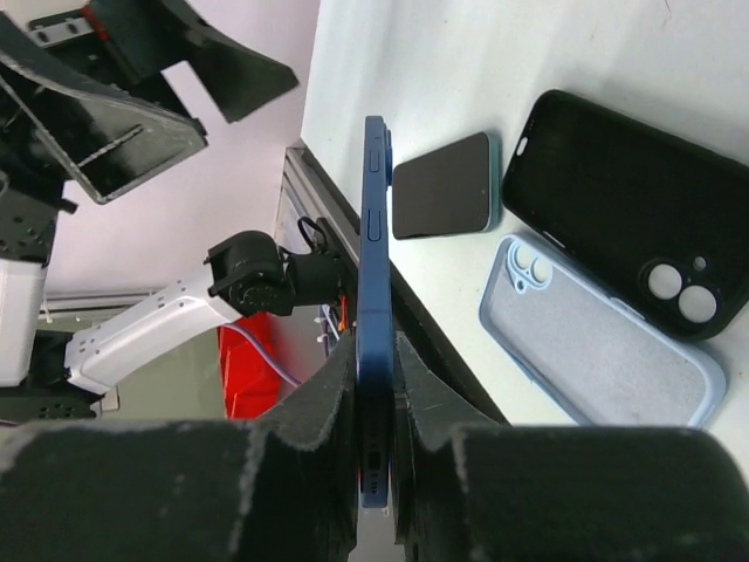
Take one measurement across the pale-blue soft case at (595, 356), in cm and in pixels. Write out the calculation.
Actual size: about 15.2 cm
Endpoints: (485, 283), (699, 426)
Size in pixels = sqrt((699 - 485)^2 + (426 - 283)^2) = 257 px
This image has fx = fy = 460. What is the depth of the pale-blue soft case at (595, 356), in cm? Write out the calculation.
Depth = focal length * actual size / size in pixels = 460 * 15.2 / 257 = 27.2 cm
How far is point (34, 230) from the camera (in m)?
0.358
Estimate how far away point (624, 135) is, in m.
0.229
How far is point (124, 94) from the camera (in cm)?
23.8
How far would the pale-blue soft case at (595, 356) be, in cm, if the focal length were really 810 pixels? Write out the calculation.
Depth = focal length * actual size / size in pixels = 810 * 15.2 / 257 = 47.9 cm
